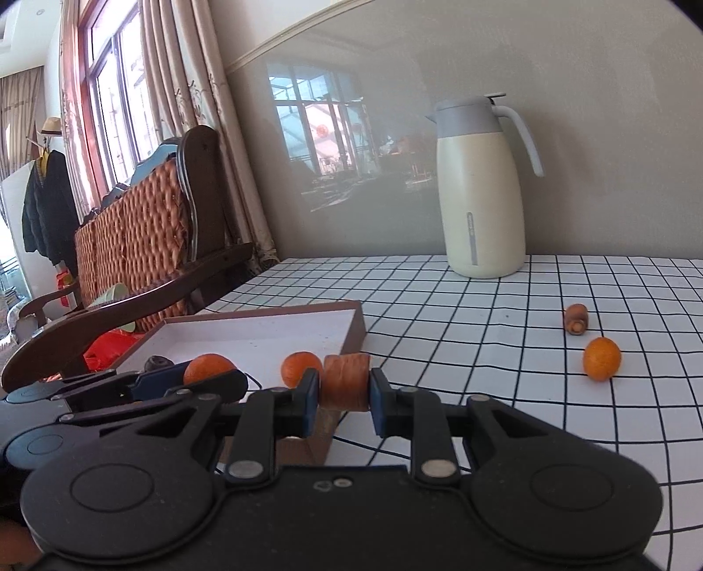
Camera distance of the ridged carrot chunk seen at (345, 382)?
=> I'd estimate 129 mm.
Can you tell me whether the point at (363, 202) or the point at (490, 213) is closer to the camera?
=> It's the point at (490, 213).
Depth to the point at (190, 274), please.
=> 655 mm or so.
Relative to the camera, is the point at (458, 108) farther off than the point at (307, 34)? Write 1 for yes and 0 for no.
=> 0
The point at (518, 383) — depth?
=> 262 mm.
Between the ridged carrot chunk seen at (345, 382) and the point at (363, 202), how far is it?
=> My estimate is 602 mm.
For this image, determine the depth of the point at (273, 132).
=> Maybe 717 mm.
dist the point at (273, 132) to the point at (458, 108)?
=> approx 492 mm
